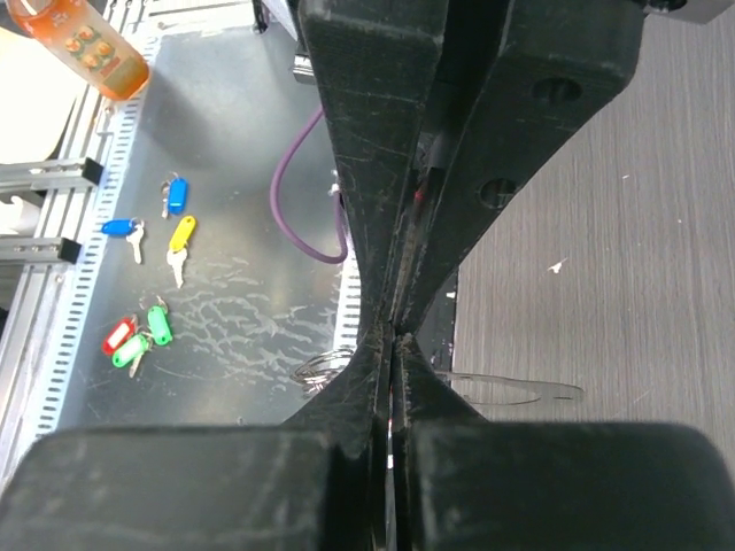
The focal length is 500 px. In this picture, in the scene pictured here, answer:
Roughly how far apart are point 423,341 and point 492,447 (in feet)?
1.582

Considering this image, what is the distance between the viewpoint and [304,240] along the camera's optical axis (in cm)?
58.5

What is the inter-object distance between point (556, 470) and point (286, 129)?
2.139 ft

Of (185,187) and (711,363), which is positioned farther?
(185,187)

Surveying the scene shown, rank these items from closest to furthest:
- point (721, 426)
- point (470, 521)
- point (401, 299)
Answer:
1. point (470, 521)
2. point (401, 299)
3. point (721, 426)

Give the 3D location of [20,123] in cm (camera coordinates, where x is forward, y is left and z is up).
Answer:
(136.9, 91.0, 40.0)

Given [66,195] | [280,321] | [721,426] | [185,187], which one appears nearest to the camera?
[721,426]

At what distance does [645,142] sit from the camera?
0.499 metres

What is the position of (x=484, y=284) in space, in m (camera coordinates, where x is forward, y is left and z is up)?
(0.507, -0.121, -0.009)

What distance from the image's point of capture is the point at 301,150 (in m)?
0.626

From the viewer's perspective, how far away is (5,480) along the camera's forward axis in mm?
609

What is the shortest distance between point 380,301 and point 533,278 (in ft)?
1.281

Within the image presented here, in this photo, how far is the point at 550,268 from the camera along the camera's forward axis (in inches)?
19.33

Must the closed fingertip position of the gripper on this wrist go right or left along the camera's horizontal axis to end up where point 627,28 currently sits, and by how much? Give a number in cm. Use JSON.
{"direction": "right", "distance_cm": 3.2}

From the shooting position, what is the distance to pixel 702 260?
1.477 ft

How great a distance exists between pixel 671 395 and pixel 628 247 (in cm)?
14.6

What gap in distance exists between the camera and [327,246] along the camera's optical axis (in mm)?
573

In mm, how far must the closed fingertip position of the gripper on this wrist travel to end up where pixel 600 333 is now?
379

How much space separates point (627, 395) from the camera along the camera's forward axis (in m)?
0.436

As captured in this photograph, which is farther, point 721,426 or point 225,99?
point 225,99

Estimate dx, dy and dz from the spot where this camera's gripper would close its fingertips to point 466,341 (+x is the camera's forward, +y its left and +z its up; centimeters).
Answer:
(34.6, -9.3, -4.7)

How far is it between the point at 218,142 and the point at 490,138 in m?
0.631

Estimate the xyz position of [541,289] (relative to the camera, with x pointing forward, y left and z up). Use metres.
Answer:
(0.487, -0.175, -0.014)

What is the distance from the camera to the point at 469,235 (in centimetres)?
12.0

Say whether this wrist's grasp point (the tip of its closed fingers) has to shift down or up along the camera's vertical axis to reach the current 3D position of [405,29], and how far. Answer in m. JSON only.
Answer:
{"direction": "up", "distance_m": 0.057}

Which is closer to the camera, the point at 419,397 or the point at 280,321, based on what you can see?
the point at 419,397

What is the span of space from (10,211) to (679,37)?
0.889 meters
